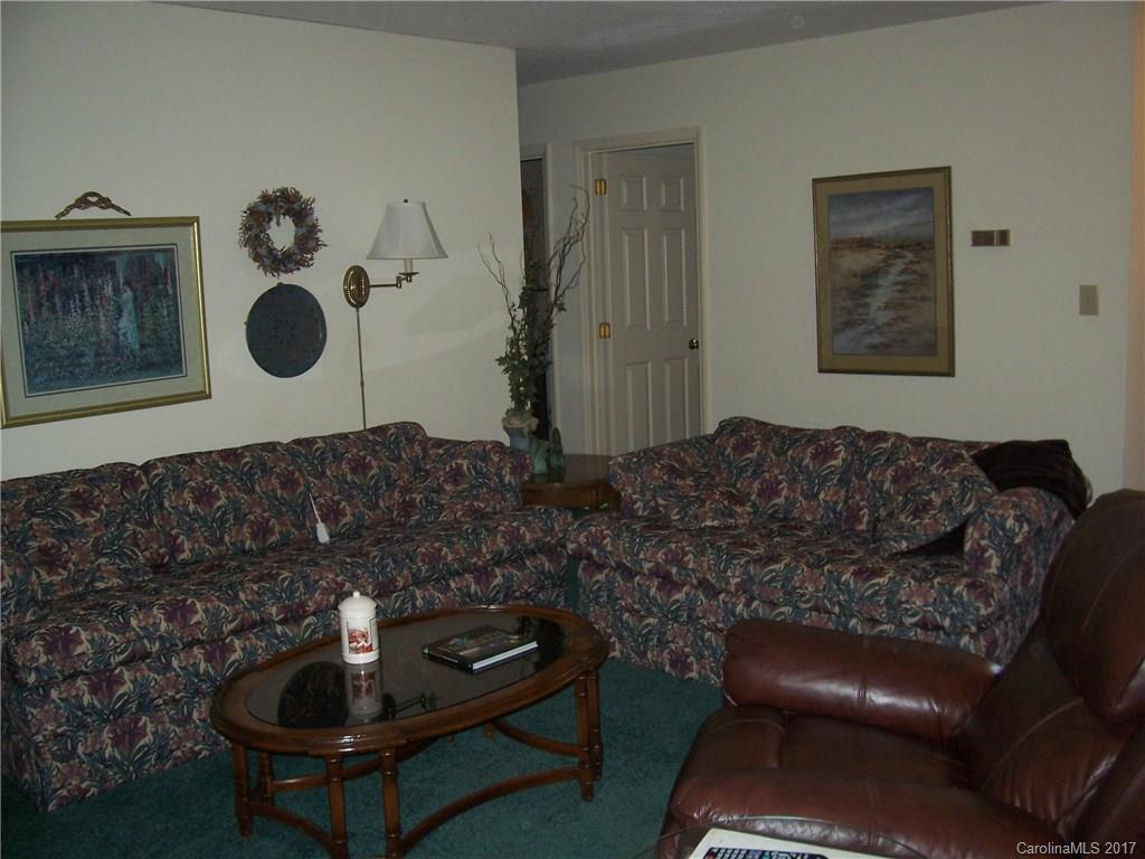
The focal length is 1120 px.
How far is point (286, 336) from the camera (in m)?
4.54
